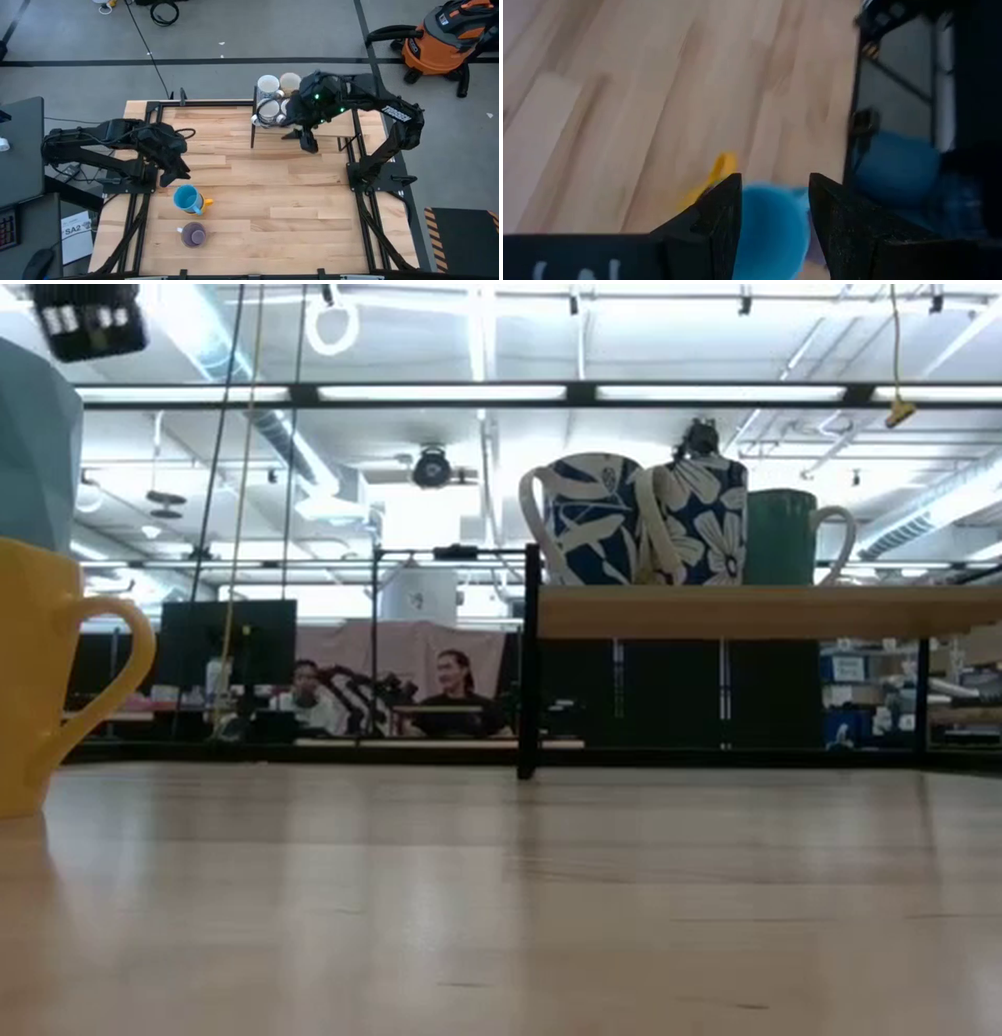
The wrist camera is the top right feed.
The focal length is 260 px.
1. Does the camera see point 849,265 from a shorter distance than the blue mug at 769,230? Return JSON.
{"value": true}
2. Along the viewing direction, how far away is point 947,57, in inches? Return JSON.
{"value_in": 99.2}
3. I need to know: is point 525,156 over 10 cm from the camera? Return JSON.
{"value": true}
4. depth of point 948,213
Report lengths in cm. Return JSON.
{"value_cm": 69.0}
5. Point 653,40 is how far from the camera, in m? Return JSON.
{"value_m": 0.356}
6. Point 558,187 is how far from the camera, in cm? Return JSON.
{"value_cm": 27.9}
